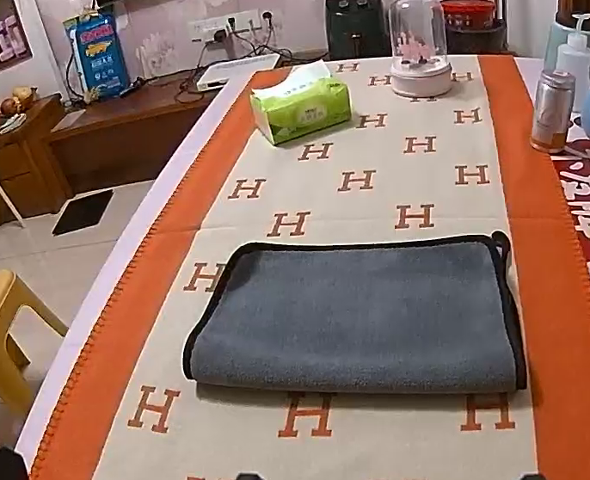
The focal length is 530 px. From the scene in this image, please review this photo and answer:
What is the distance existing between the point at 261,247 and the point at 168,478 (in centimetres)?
26.8

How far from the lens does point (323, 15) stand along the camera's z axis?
2194mm

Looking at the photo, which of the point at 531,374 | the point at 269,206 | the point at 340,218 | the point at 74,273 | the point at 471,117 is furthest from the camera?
the point at 74,273

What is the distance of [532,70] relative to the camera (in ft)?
2.987

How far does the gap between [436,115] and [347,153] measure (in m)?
0.170

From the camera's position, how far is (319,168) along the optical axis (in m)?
0.728

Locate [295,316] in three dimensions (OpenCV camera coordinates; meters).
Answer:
(0.000, 0.073, 0.502)

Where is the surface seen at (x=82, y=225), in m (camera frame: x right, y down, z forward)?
(-0.981, -0.100, 2.292)

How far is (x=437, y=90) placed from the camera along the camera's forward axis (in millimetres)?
852

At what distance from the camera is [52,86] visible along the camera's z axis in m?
2.490

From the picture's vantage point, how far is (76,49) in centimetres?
235.0

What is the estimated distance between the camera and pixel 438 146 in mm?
722

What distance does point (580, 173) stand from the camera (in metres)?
0.622

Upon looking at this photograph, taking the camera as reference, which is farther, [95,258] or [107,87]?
[107,87]

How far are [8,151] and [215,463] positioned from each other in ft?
7.791

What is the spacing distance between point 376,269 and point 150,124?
1930mm

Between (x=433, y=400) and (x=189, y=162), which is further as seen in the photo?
(x=189, y=162)

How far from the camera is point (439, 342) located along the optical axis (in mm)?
433

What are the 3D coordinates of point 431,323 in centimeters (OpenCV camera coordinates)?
(12.3, 7.4, 45.9)

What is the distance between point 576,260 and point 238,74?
6.134 feet

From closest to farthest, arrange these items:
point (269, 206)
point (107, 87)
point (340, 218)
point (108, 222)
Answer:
1. point (340, 218)
2. point (269, 206)
3. point (108, 222)
4. point (107, 87)

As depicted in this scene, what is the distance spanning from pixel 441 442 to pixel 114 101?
7.947ft

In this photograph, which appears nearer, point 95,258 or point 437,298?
point 437,298
